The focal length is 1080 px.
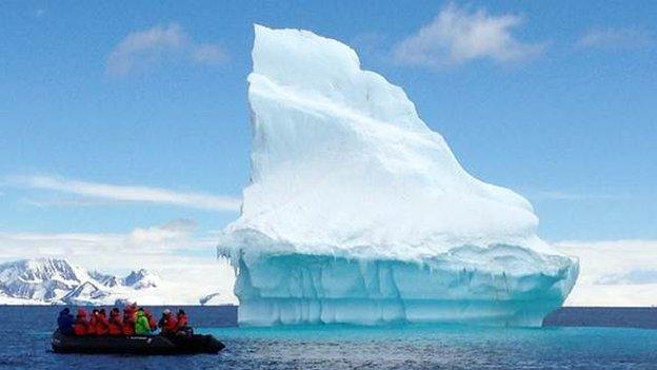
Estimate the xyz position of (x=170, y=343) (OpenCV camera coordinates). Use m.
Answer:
(-5.52, 5.50, 37.44)

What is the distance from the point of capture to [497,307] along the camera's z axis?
52.1 m

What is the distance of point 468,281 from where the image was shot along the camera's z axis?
164 feet

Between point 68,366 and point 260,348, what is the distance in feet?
30.0

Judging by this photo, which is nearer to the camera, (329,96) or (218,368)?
(218,368)

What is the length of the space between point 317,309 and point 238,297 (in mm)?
3871

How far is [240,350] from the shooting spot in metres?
40.2

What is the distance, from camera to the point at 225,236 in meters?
50.0

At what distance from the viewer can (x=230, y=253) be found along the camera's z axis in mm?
49719

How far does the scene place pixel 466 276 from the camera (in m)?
49.8

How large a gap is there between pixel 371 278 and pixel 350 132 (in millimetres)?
7611

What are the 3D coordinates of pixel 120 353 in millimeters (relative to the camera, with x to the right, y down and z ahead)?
(-7322, 5932, 37875)

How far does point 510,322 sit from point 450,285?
587cm

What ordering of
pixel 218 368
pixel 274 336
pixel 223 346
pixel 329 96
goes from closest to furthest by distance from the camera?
pixel 218 368
pixel 223 346
pixel 274 336
pixel 329 96

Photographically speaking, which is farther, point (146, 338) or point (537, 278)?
point (537, 278)

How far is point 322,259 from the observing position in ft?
161

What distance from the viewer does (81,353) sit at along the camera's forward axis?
125ft

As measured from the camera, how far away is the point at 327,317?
2036 inches

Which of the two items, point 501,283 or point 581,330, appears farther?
point 581,330

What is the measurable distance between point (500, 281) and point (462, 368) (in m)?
17.2

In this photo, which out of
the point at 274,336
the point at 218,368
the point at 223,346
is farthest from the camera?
the point at 274,336

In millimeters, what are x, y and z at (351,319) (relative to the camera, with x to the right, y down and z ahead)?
(1089, 6484, 51750)

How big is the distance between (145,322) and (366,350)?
8.11 metres
